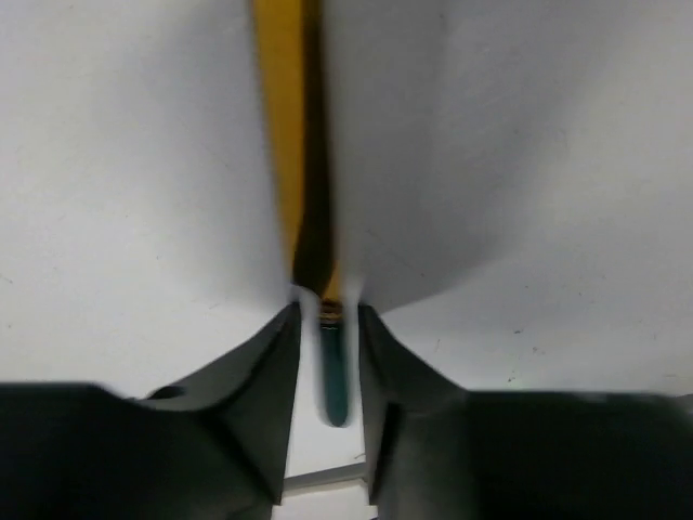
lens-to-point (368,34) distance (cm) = 8.2
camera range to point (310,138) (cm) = 9.9
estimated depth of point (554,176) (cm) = 10.5
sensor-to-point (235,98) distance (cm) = 9.3
